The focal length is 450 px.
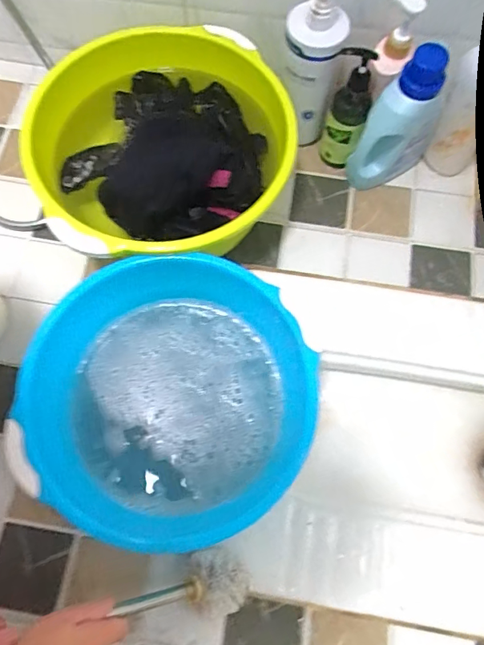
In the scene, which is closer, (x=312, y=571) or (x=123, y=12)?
(x=312, y=571)

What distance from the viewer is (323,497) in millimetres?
616

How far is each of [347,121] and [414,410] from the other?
47.3cm

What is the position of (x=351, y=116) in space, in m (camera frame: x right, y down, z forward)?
(0.160, -0.302, 0.664)

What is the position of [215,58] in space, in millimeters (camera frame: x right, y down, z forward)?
(-41, -403, 692)

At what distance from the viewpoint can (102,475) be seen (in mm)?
556

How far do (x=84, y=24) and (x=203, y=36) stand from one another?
23.1 cm

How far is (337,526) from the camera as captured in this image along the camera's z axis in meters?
0.591

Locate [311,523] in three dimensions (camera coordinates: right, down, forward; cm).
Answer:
(9.1, 26.3, 59.2)

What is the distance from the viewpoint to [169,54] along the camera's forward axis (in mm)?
694

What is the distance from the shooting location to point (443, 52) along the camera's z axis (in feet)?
1.877

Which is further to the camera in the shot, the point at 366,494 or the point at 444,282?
the point at 444,282

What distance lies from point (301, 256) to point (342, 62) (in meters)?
0.271

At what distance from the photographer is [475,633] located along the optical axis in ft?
1.821

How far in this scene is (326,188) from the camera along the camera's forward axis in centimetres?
76.4

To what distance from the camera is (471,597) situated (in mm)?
572

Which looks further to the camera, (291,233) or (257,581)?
(291,233)

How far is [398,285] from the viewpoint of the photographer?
2.315ft

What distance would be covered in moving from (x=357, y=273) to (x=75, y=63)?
520 mm

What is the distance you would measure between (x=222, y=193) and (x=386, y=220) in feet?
0.981

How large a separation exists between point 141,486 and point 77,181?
0.426 metres
